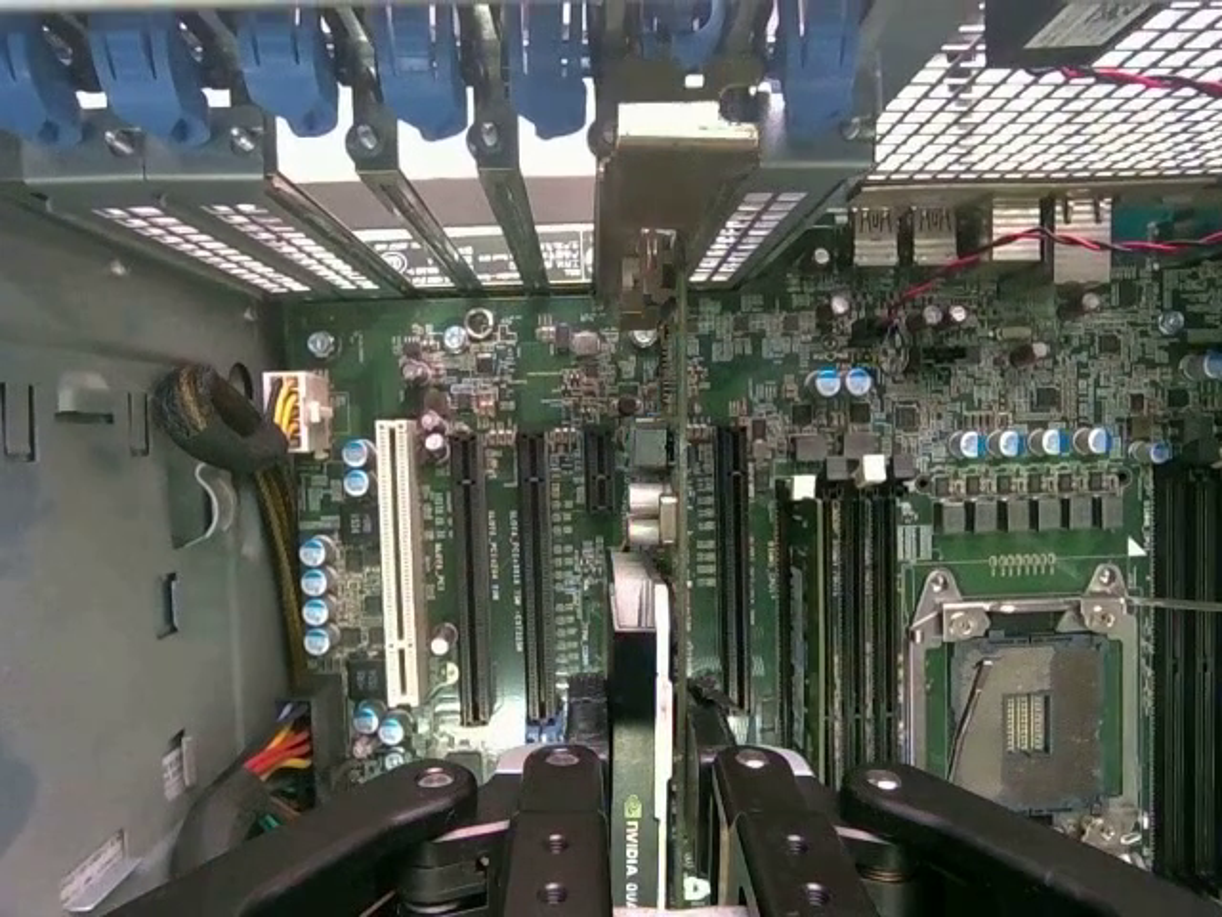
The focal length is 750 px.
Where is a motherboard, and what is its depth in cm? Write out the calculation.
Pixel: (898, 514)
Edge pixels: (304, 600), (1199, 528)
Apparent span = sqrt((1199 - 304)**2 + (600 - 528)**2) = 898 px
Physical span ~ 28.4 cm
Depth = focal length * physical span / apparent span = 750 * 28.4 / 898 = 23.7 cm
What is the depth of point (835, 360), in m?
0.237
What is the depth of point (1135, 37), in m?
0.127
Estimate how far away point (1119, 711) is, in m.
0.244
